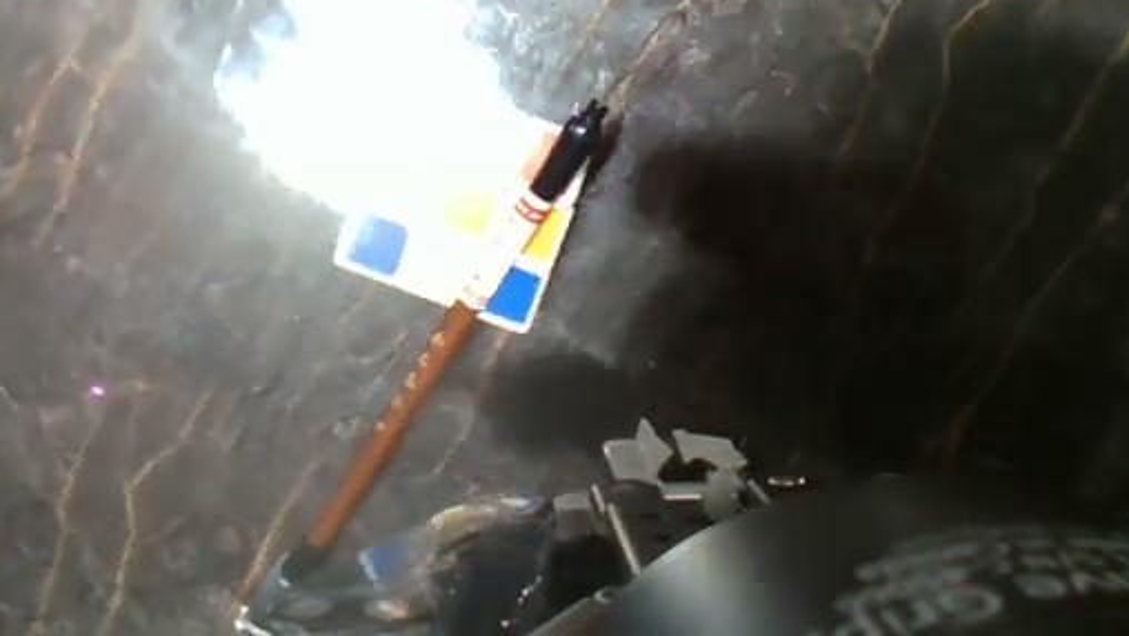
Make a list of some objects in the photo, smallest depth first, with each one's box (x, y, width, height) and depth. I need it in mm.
- brown marker: [282, 102, 325, 481]; 312 mm
- white card with colored squares: [333, 116, 249, 218]; 320 mm

